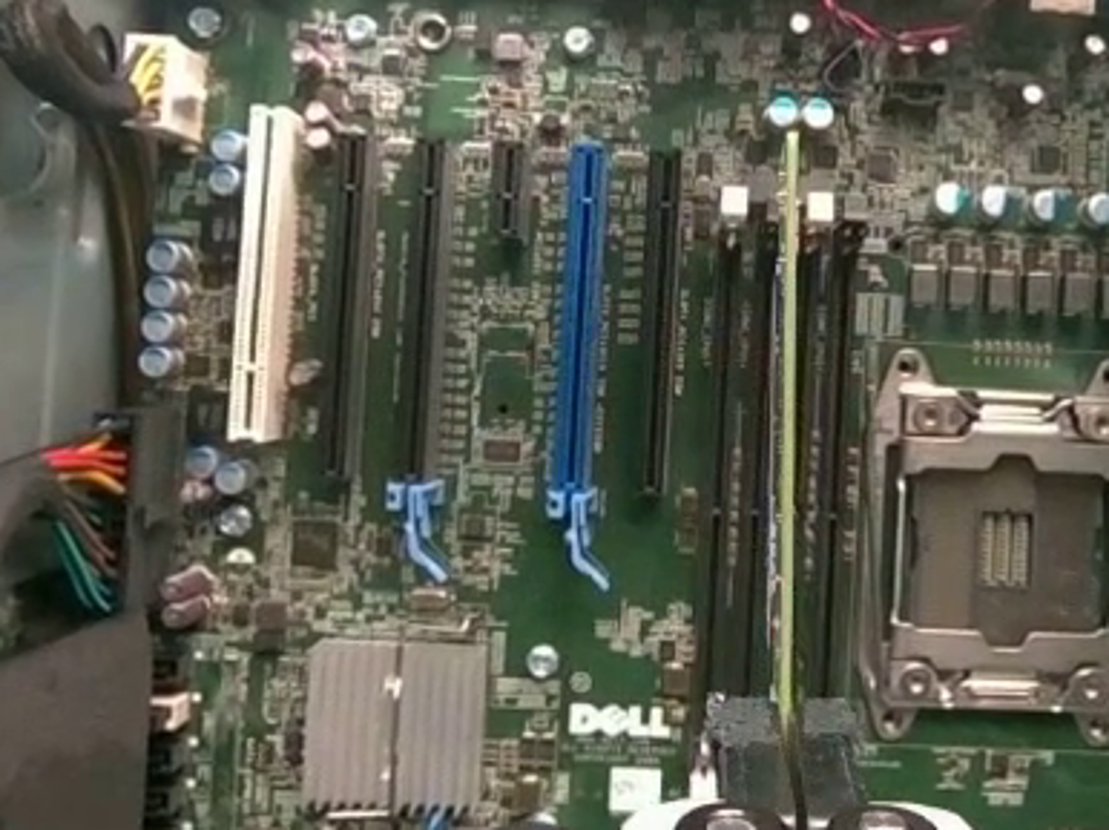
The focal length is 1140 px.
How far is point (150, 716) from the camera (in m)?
0.285
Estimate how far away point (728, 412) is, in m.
0.302
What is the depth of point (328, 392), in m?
0.292
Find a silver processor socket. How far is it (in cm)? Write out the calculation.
Position in the image: (1004, 529)
Edge pixels: (1004, 711), (1013, 392)
Span in the image = sqrt((1013 - 1004)**2 + (711 - 392)**2) = 319 px
Actual span ~ 8.5 cm
Depth = focal length * actual span / span in the image = 1140 * 8.5 / 319 = 30.4 cm
